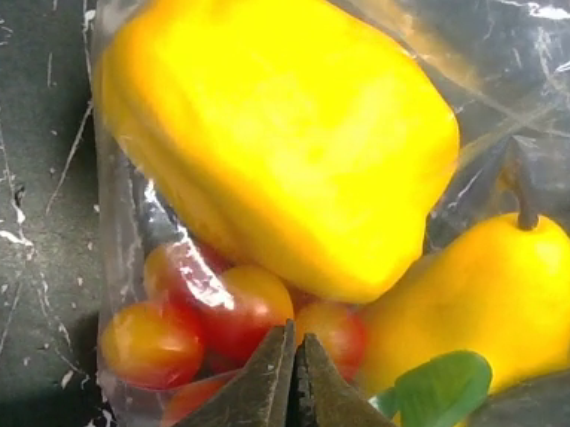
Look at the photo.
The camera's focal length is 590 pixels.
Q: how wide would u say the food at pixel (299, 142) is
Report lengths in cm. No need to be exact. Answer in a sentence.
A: The physical width of the food at pixel (299, 142) comes out to 8 centimeters.
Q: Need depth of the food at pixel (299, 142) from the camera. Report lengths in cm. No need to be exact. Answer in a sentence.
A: The estimated depth of the food at pixel (299, 142) from the camera is 13 centimeters.
